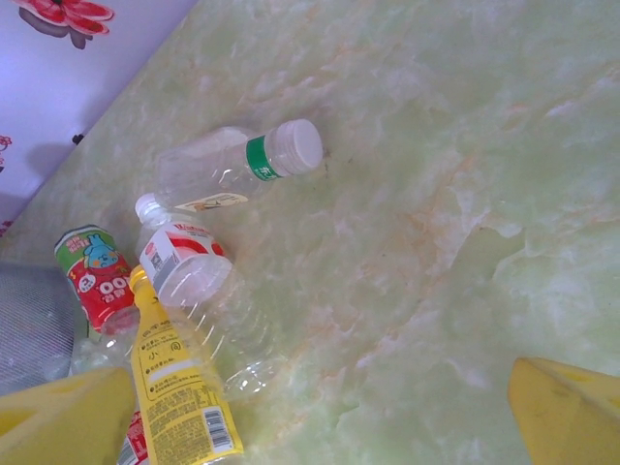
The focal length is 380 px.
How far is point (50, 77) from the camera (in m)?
0.51
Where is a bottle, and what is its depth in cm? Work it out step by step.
Pixel: (203, 174)
Edges: (230, 128), (244, 200)
Apparent span = sqrt((244 - 230)^2 + (200 - 128)^2) = 73 px
True span: about 6.2 cm
Depth = focal length * true span / apparent span = 380 * 6.2 / 73 = 32.3 cm
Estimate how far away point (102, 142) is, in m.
0.55
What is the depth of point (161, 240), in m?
0.33
